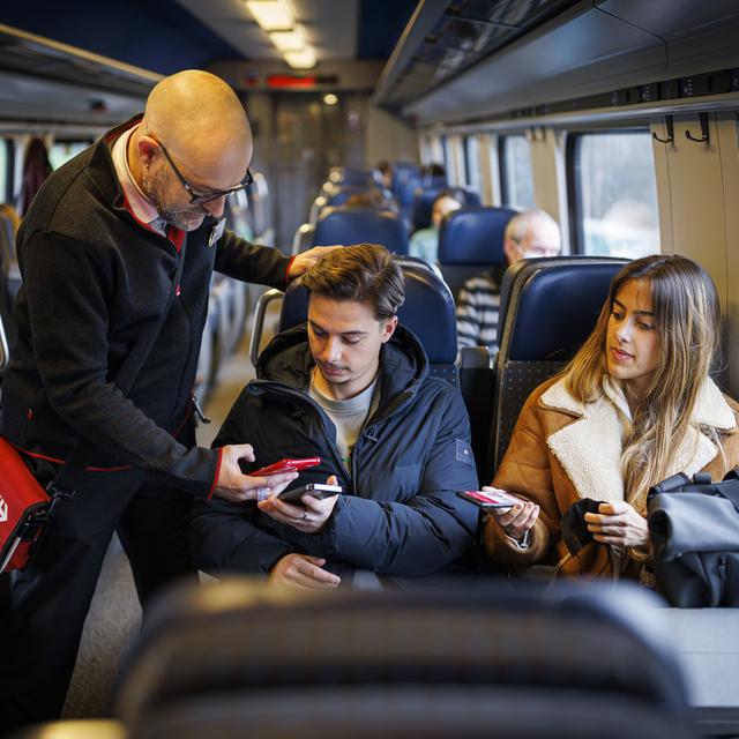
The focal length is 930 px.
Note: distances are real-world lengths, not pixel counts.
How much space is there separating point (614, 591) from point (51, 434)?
1.85 meters

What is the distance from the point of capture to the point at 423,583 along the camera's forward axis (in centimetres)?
236

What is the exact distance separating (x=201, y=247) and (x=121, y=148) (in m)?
0.36

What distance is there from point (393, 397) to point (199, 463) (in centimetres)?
56

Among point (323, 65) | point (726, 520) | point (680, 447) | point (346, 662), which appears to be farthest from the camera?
point (323, 65)

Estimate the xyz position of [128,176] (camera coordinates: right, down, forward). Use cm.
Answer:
(-54, -43, 208)

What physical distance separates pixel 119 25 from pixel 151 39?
1891mm

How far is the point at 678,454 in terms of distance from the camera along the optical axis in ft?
7.78

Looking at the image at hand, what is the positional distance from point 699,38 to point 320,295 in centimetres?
175

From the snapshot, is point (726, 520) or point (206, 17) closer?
point (726, 520)

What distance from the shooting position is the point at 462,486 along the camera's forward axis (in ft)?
8.00

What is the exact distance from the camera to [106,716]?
299cm

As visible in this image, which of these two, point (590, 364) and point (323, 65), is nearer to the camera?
point (590, 364)

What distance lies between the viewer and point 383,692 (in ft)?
2.15

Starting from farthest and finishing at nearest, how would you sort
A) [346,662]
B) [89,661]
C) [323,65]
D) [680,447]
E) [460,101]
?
1. [323,65]
2. [460,101]
3. [89,661]
4. [680,447]
5. [346,662]

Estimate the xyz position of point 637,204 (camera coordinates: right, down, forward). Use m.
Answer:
(1.45, -0.89, 5.03)

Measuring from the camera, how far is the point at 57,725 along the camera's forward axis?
103 centimetres

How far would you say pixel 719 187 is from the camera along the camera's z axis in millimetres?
3334

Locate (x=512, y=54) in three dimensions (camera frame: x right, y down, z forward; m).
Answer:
(0.85, -1.88, 5.57)

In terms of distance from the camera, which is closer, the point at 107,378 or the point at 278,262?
the point at 107,378

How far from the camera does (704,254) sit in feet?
11.2

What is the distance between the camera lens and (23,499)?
7.39 feet

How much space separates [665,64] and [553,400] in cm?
175
